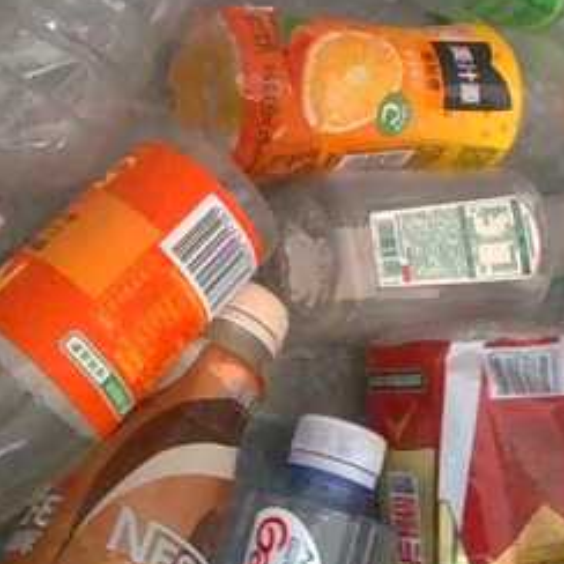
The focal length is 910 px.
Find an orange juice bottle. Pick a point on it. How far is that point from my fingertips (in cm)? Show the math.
Where the fingertips would meet: at (328, 493), depth ≈ 9.4 cm
Orange juice bottle: at (315, 95), depth ≈ 31.1 cm
Ahead = object depth - fingertip depth = 31.1 - 9.4 = 21.7 cm
Right of the fingertips ≈ -0.2 cm
Down from the fingertips ≈ -5.6 cm
Straight-line distance = sqrt(ahead^2 + right^2 + down^2) = sqrt(21.7^2 + (-0.2)^2 + (-5.6)^2) = 22.4 cm
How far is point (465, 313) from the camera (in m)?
0.329
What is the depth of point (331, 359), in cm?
35.8
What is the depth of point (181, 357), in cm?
29.2
